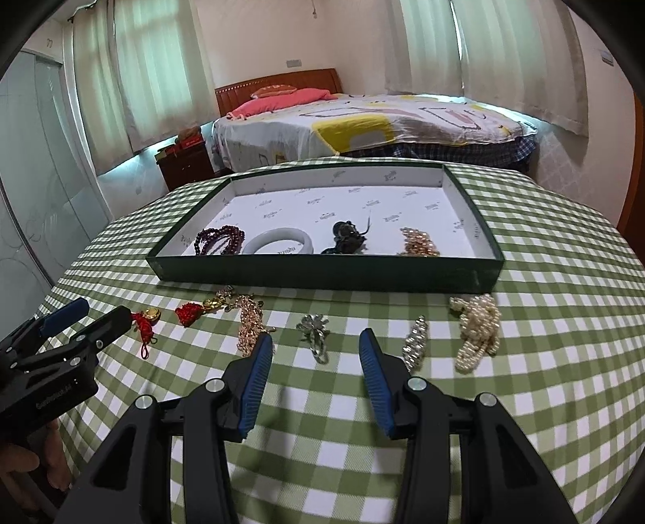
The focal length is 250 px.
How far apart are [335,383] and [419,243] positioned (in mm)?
138

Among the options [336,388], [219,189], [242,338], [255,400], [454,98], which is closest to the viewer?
[255,400]

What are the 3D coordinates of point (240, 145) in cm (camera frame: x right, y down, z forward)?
(-42.4, -61.7, 115.2)

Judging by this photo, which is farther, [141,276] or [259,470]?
[141,276]

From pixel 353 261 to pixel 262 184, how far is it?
10.38 inches

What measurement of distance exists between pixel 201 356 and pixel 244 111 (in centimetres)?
218.7

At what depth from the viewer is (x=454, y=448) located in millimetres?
89

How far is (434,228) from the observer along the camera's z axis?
24.1 cm

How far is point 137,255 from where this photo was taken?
30.8 centimetres

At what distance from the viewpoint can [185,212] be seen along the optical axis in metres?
0.398

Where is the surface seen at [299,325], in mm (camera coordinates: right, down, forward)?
(-16, 44, 169)

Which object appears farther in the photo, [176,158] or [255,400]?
[176,158]

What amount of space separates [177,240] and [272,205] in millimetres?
138

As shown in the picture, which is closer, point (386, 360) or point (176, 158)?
point (386, 360)

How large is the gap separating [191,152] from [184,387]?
2.209m

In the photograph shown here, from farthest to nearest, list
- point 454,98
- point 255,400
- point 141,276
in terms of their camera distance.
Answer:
point 454,98, point 141,276, point 255,400

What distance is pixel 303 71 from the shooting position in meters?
2.164

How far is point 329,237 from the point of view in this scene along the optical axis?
0.823 ft

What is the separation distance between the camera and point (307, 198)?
1.097 ft

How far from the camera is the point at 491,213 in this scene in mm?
257

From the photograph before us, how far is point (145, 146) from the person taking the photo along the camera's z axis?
1691 millimetres

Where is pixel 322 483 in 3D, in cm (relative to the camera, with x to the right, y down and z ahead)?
(0.1, 11.1, 8.7)

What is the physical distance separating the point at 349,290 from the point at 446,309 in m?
0.077
